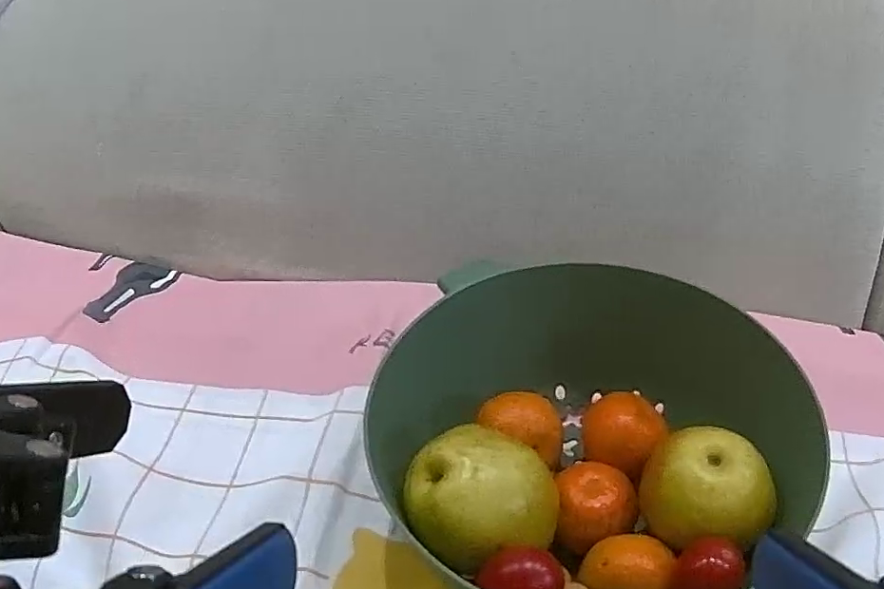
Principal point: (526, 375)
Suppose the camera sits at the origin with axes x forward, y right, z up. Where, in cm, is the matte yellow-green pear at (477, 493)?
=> (27.8, -1.8, -5.1)
